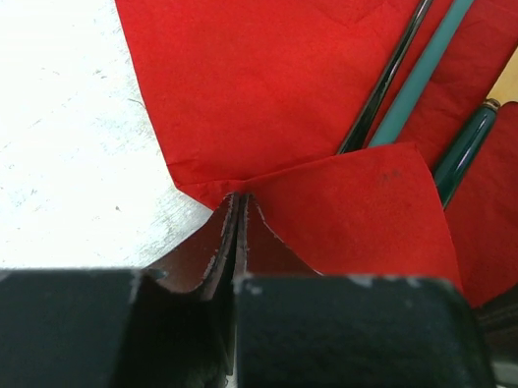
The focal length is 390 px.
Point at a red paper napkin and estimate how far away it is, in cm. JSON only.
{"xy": [263, 22], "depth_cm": 15.7}
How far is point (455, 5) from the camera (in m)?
0.162
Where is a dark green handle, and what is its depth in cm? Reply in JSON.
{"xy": [460, 154], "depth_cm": 15.6}
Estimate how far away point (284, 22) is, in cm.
15.7
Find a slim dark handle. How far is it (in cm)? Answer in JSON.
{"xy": [360, 130], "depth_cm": 15.5}
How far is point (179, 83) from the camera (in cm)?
15.2
